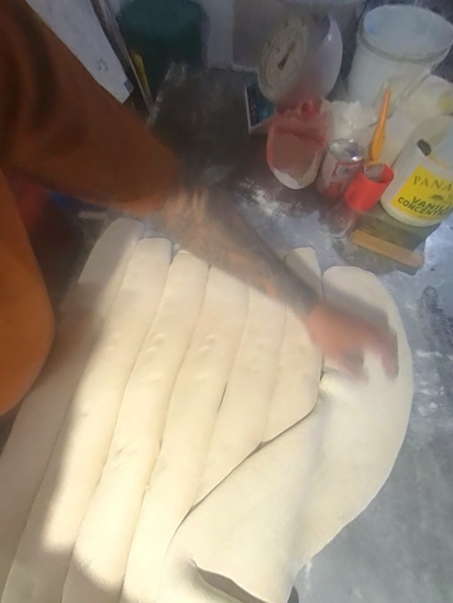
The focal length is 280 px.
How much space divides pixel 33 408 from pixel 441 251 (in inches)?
33.26

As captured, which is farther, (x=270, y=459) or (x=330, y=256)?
(x=330, y=256)

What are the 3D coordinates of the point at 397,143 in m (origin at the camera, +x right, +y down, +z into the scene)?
(0.370, -0.342, 0.598)

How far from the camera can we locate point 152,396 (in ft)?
1.492

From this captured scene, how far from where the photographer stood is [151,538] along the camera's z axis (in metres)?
0.371

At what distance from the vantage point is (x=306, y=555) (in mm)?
370

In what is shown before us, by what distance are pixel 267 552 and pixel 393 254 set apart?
0.573 m

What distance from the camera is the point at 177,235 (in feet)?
1.241

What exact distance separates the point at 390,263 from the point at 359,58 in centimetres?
51.5

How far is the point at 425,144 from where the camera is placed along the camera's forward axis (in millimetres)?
532

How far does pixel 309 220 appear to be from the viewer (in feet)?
2.058

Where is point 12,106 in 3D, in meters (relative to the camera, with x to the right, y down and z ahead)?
(-0.162, -0.148, 0.209)

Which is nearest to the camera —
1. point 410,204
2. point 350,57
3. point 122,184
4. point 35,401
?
point 122,184

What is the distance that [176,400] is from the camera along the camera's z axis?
17.86 inches

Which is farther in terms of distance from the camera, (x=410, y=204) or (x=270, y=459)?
(x=410, y=204)

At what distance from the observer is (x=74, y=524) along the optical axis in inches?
14.86

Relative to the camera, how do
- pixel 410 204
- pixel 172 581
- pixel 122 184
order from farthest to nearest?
pixel 410 204 > pixel 172 581 > pixel 122 184

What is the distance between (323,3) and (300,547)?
3.244 feet

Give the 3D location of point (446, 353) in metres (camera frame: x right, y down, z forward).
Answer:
(0.395, 0.094, 0.497)

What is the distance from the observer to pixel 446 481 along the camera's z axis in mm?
427

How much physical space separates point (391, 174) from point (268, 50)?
1.360 feet
